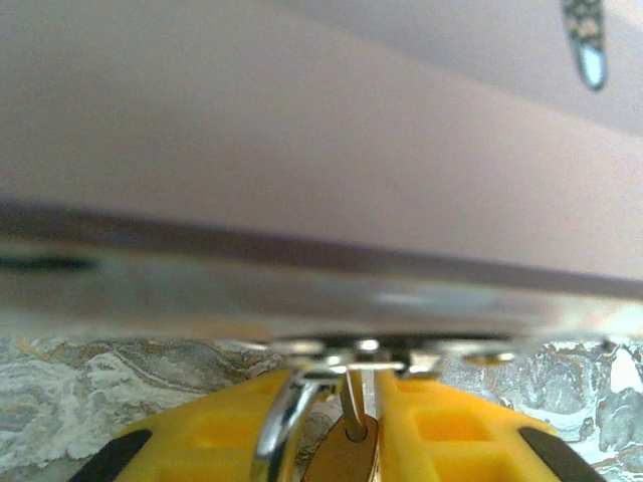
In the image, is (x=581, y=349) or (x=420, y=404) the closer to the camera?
(x=420, y=404)

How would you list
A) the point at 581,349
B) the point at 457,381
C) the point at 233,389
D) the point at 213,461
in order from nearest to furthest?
the point at 213,461
the point at 233,389
the point at 457,381
the point at 581,349

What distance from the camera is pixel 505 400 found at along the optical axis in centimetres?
13.3

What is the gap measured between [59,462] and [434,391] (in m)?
0.078

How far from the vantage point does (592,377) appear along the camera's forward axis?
154 mm

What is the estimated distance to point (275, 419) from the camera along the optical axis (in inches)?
2.62

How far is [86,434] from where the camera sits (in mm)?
83

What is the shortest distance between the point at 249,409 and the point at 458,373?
0.264ft

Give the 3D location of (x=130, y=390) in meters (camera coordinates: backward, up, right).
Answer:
(-0.088, -0.033, -0.044)

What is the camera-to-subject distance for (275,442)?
0.197ft

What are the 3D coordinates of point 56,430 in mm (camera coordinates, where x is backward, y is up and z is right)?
(-81, -39, -56)

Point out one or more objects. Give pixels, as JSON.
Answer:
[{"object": "padlock", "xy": [341, 457]}]

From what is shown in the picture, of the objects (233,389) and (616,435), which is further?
(616,435)

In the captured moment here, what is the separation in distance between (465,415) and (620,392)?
13.7 centimetres

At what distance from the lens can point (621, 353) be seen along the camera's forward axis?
16.4 centimetres

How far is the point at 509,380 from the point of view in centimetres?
13.5

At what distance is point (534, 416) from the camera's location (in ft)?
0.452

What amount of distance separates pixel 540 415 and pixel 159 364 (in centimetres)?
12.9
